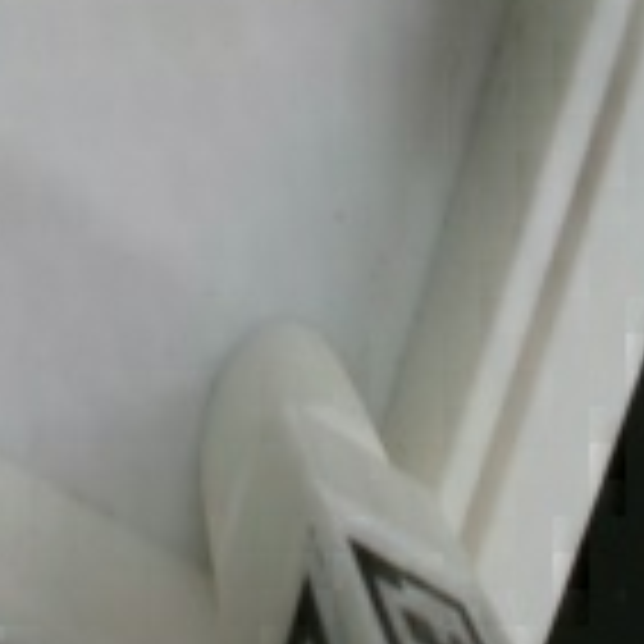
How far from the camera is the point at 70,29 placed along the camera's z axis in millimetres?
125

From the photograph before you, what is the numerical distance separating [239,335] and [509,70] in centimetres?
6.0

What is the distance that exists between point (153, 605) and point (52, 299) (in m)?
0.036

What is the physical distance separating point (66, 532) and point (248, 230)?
4.6 cm

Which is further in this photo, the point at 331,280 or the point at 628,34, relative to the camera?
the point at 331,280

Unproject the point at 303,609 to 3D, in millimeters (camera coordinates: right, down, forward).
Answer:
(-2, 21, 94)

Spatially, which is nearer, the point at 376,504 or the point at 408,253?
the point at 376,504

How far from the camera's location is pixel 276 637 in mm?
89

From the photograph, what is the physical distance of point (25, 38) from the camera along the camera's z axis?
0.404 feet

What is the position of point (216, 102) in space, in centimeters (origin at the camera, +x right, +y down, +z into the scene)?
(-1.9, -2.3, 13.4)

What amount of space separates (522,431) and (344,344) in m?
0.038

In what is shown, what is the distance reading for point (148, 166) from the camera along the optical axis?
0.132m

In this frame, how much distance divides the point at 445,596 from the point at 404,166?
0.062 meters

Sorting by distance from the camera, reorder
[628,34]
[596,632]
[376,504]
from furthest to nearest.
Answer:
1. [596,632]
2. [628,34]
3. [376,504]

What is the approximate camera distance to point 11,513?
0.417 ft

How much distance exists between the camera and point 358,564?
92 millimetres

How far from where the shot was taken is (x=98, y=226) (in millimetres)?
132

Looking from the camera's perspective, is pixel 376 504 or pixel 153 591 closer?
pixel 376 504

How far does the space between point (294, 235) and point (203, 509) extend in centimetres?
3.7

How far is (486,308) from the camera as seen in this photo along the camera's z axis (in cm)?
13.1

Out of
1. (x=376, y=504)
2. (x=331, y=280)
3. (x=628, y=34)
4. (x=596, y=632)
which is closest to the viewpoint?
(x=376, y=504)

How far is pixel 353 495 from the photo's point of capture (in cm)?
10.2

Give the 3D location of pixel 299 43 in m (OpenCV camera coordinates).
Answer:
(-0.004, -0.029, 0.136)
